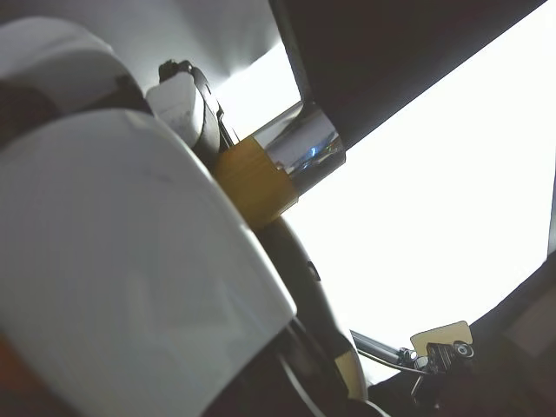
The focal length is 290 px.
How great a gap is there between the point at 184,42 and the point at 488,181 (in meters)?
0.446

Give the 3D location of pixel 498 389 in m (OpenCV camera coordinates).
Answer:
(1.123, 0.840, 1.498)

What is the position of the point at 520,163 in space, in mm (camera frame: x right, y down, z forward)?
(366, -110, 441)

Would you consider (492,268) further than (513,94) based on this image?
Yes

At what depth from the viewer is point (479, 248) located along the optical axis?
1.660 feet

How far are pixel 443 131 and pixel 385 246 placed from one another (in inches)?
6.49

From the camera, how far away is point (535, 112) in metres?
0.393

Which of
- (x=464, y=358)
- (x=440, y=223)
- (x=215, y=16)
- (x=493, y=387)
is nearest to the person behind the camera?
(x=215, y=16)

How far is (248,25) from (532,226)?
1.990ft

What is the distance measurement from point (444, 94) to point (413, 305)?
349mm

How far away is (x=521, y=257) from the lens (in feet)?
1.886

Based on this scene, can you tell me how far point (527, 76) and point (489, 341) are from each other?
1.655 metres

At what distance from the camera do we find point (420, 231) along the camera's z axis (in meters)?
0.423

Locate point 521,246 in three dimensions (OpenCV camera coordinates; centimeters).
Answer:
(46.2, 2.6, 55.6)

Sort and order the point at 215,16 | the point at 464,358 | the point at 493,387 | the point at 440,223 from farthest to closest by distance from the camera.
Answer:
1. the point at 493,387
2. the point at 440,223
3. the point at 464,358
4. the point at 215,16

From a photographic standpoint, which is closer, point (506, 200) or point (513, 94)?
point (513, 94)

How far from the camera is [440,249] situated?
46.5 centimetres

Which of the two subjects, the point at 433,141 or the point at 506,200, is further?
the point at 506,200

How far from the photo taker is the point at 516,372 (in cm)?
148.6

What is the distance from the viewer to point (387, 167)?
1.118 ft

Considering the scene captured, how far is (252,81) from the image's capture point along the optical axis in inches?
10.23

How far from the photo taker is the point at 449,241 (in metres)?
0.463

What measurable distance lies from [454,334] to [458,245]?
213 mm
